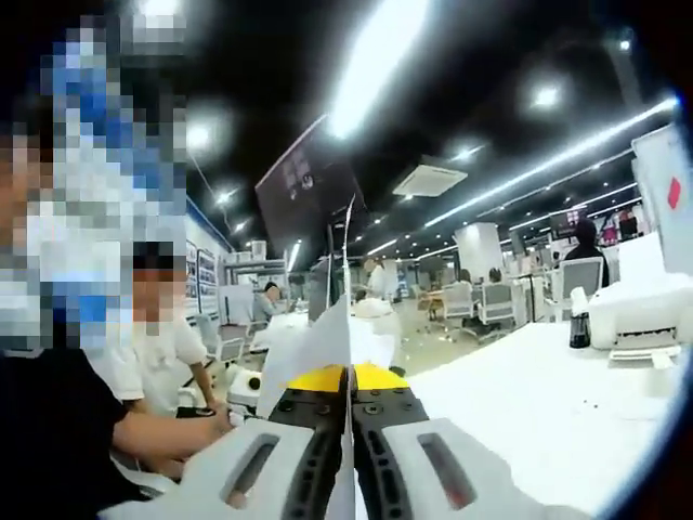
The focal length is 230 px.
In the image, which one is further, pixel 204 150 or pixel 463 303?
pixel 463 303

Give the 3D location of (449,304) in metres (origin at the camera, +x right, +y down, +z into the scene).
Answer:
(1.666, 0.679, 3.410)

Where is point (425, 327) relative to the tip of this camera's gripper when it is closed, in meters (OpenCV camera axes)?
(1.531, 1.229, 4.111)

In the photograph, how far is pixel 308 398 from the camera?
0.080 metres

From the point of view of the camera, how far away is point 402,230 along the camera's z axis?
5.104 meters

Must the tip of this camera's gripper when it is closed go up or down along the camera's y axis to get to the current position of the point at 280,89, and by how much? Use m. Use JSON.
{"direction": "up", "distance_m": 1.728}

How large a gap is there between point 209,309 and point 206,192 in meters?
1.935

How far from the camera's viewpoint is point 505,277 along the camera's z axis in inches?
94.21

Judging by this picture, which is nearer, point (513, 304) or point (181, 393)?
point (181, 393)

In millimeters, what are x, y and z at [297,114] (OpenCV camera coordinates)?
(-538, -1594, 2020)

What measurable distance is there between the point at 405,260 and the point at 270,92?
4.074 metres

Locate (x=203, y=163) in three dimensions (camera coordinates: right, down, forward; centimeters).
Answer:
(-196.8, -136.6, 242.9)

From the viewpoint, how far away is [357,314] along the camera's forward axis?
2083 millimetres

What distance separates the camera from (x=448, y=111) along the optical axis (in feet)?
6.588

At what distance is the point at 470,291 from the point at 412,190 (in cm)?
183.5

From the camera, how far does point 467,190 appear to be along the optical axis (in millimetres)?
3782

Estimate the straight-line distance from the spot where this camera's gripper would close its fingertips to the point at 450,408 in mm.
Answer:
394

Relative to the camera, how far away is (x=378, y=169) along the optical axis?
124.91 inches

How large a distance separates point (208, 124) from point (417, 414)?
9.423 ft

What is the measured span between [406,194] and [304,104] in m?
2.211

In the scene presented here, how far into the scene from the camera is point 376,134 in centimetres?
245.7

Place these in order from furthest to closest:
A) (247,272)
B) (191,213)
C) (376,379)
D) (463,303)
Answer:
(247,272) > (463,303) > (191,213) > (376,379)

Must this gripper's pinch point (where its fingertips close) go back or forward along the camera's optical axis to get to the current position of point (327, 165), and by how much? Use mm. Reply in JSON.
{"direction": "forward", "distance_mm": 556}

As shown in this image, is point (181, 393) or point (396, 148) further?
point (396, 148)

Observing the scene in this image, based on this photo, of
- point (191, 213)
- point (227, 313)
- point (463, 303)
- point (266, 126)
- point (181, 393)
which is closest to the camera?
point (181, 393)

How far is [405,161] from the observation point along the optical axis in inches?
118.10

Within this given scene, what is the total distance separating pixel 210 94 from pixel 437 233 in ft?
16.441
